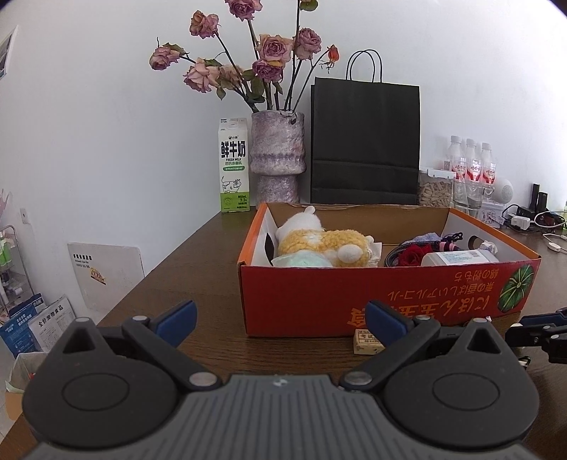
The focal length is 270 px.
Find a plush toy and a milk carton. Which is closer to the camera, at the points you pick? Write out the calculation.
Plush toy: pixel (345, 248), depth ≈ 26.1 cm
Milk carton: pixel (233, 130), depth ≈ 58.0 cm
Comparison: 26.1 < 58.0
Closer: plush toy
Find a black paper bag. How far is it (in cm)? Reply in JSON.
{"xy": [365, 125], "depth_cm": 53.6}
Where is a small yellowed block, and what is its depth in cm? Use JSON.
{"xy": [365, 342], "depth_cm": 19.1}
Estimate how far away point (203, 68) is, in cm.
41.9
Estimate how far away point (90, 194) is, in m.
0.77
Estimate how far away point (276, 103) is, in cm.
52.3
